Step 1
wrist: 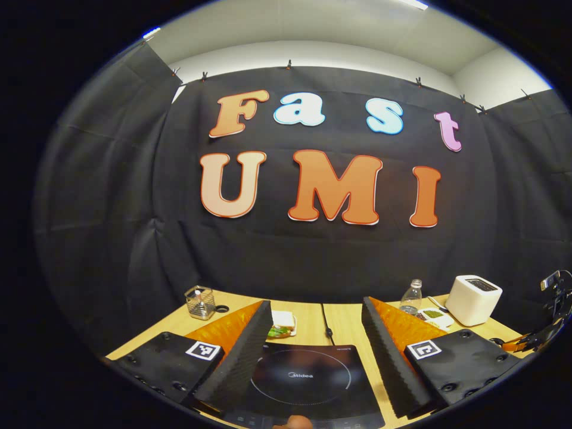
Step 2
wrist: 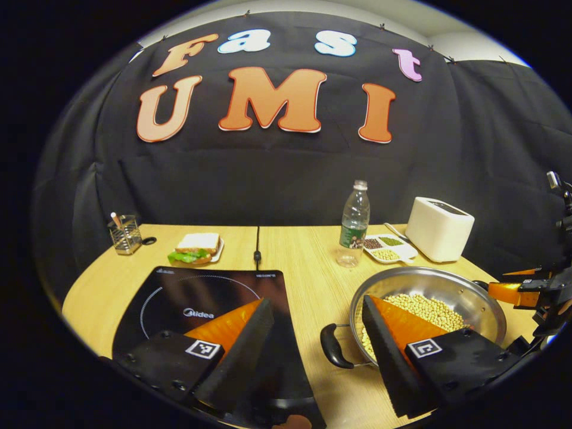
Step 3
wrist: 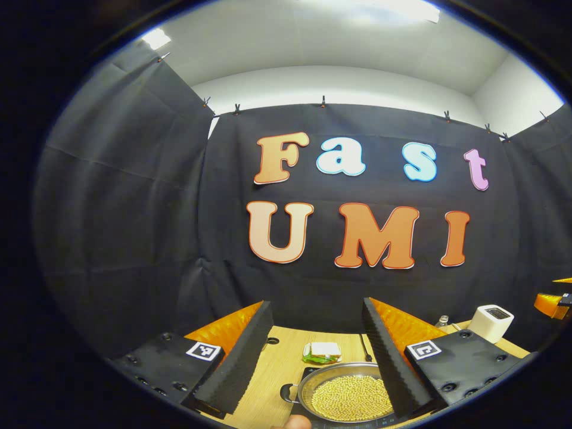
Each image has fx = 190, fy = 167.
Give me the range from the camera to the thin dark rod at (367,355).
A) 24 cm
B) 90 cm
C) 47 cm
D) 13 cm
C
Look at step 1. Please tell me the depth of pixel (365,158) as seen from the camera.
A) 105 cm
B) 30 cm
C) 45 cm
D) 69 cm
D
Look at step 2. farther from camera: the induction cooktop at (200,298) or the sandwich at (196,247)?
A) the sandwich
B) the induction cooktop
A
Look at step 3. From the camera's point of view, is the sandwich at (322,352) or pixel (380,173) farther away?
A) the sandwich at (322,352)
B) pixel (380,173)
B
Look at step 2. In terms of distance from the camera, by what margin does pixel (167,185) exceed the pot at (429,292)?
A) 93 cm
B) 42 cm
B
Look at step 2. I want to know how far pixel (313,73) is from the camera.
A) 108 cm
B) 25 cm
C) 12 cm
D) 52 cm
D
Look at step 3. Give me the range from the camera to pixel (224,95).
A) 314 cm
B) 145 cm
B
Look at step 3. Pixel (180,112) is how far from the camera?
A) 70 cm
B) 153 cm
A
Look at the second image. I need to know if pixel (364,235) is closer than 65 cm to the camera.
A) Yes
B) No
A
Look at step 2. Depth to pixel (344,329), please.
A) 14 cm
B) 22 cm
B
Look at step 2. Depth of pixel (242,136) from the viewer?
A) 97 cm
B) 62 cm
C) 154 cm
B
